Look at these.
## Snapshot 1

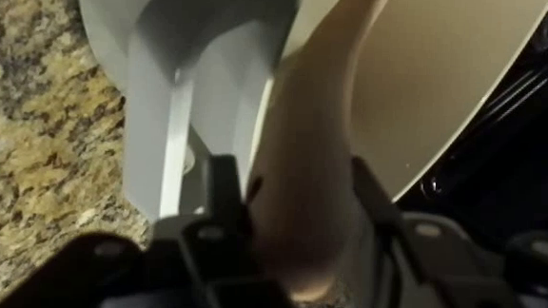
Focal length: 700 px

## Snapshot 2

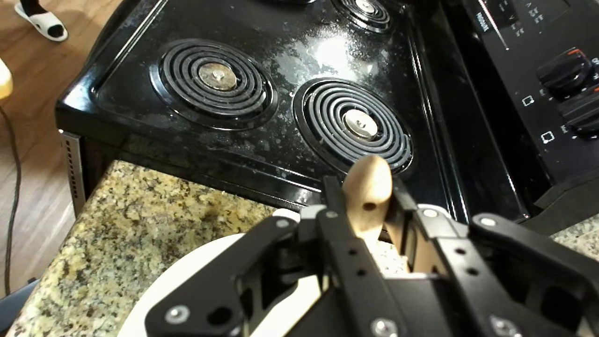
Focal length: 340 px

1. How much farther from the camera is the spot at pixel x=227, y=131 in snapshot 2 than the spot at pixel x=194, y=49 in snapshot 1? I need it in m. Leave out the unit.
0.293
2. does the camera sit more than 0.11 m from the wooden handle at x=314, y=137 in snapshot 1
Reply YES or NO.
YES.
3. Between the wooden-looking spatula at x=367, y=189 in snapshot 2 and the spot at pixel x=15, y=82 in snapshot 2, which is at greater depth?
spot at pixel x=15, y=82 in snapshot 2
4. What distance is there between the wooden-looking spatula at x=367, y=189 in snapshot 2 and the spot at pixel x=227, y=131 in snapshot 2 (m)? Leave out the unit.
0.331
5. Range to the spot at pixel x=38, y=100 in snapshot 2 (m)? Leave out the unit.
1.365
